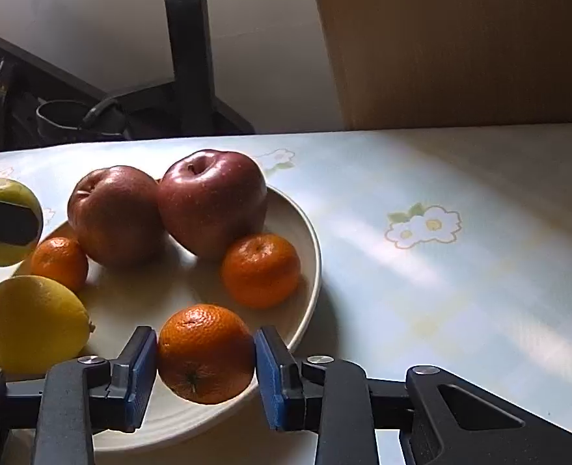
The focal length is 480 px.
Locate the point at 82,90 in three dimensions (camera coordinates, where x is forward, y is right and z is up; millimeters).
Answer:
(793, -360, 257)

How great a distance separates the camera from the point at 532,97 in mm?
348

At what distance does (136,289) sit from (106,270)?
0.033m

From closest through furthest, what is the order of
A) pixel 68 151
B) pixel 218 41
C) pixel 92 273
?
pixel 92 273 < pixel 68 151 < pixel 218 41

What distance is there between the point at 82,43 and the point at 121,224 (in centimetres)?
97.7

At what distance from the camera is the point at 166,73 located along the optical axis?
105.6cm

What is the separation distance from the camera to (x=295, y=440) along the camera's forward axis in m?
0.196

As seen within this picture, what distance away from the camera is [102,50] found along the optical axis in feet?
3.410

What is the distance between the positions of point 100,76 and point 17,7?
29.3 cm

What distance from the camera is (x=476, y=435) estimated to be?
0.069m

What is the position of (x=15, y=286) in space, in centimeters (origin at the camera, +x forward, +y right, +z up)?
(22.0, -13.6, -2.8)

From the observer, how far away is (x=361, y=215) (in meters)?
0.297

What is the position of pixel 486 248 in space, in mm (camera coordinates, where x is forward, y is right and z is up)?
(253, 111, -9)

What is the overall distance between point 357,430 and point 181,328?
2.61 inches

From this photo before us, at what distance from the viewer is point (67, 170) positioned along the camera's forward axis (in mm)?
425

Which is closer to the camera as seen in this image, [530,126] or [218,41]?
[530,126]

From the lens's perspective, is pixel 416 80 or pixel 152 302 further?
pixel 416 80

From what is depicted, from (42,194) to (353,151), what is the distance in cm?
27.4

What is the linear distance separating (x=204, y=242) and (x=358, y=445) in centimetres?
19.6

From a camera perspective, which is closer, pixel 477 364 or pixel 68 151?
pixel 477 364

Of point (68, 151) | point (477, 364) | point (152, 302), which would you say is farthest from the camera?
point (68, 151)

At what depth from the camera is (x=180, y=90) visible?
76.9 centimetres

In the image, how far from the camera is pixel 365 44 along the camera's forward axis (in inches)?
13.94
